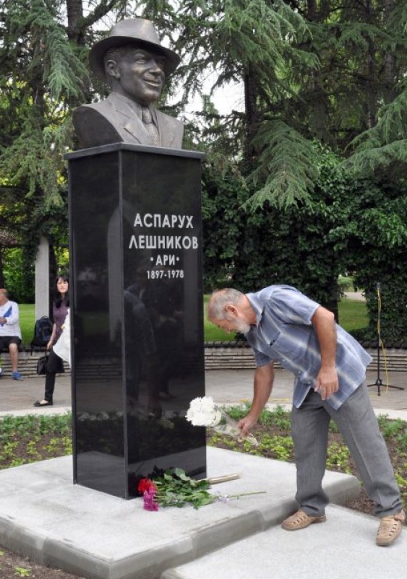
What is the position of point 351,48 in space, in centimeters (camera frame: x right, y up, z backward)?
(292, 477, -1381)

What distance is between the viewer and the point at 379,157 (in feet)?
35.9

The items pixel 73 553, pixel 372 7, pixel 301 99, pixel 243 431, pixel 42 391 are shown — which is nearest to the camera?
pixel 73 553

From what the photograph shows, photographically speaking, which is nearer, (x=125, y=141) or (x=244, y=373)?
(x=125, y=141)

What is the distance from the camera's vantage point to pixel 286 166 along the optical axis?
1109 centimetres

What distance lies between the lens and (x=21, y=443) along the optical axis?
6.39 meters

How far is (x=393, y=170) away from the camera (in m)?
12.1

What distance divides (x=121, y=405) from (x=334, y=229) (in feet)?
28.0

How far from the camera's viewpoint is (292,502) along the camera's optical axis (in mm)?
4345

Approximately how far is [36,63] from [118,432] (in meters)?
8.05

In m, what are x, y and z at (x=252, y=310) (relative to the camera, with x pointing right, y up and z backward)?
(0.27, -0.11, -3.81)

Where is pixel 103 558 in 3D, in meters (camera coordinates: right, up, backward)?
(-0.50, -1.34, -3.46)

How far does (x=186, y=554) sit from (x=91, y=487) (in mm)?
1195

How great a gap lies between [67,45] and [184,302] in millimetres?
7178

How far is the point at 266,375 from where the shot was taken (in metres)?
4.13

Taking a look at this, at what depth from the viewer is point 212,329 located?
19320 mm

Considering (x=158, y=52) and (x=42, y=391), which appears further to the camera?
(x=42, y=391)

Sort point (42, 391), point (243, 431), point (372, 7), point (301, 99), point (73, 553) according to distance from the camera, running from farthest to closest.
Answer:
point (372, 7), point (301, 99), point (42, 391), point (243, 431), point (73, 553)

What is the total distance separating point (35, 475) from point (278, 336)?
7.38 ft

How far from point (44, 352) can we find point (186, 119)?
16.1 ft

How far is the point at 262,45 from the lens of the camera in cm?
1079

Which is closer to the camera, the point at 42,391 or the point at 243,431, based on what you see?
the point at 243,431

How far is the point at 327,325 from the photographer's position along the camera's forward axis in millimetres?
3581
